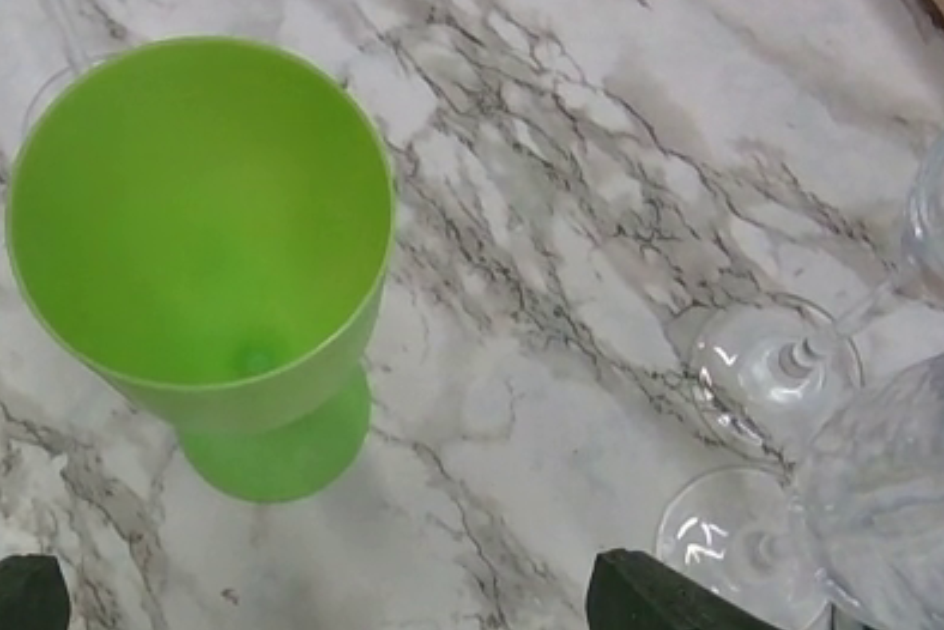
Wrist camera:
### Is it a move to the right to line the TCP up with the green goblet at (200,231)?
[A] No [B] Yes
[A]

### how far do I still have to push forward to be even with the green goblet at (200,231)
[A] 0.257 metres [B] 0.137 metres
[B]

